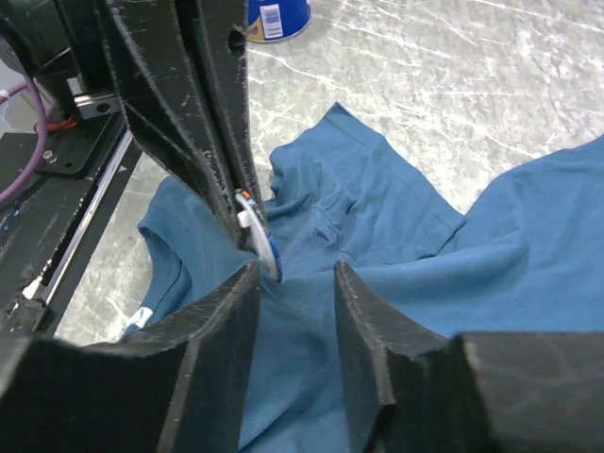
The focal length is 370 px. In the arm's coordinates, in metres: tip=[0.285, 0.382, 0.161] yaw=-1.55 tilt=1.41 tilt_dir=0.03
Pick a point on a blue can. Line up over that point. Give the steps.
Blue can: at (275, 17)
Where the gripper would land: (309, 347)
Offset right in the picture: about -0.044 m
Offset up in the picture: about 0.369 m
Picture right, in the arm's axes = (cos(yaw), sin(yaw)) = (cos(-1.55), sin(-1.55)) = (0.021, -1.000)
Picture up, in the arm's axes = (-sin(yaw), cos(yaw)) = (1.000, 0.021)
Move = offset right * picture right + offset up * picture up = -0.044 * (0.021, -1.000) + 0.369 * (1.000, 0.021) = (0.368, 0.052) m
New position = tip + move = (0.285, 0.382) + (0.368, 0.052) = (0.653, 0.434) m
Length of the move = sqrt(0.368^2 + 0.052^2) = 0.372 m
Lined up to begin with (within 0.02 m)? 0.372 >= 0.02, so no
